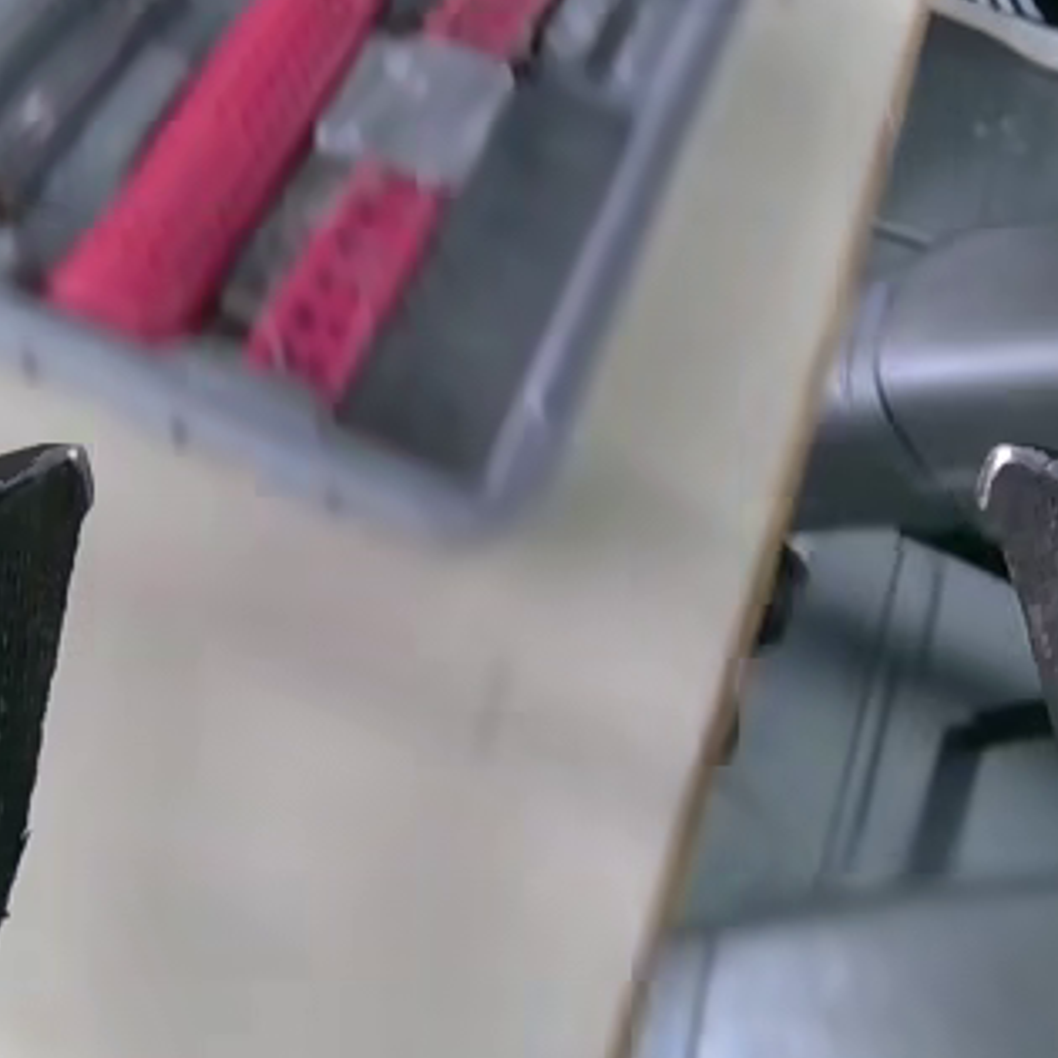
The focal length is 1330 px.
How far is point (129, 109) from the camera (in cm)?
22.9
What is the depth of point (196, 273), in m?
0.207
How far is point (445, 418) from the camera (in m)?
0.211
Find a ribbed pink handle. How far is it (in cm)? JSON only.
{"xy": [216, 142], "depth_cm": 21.9}
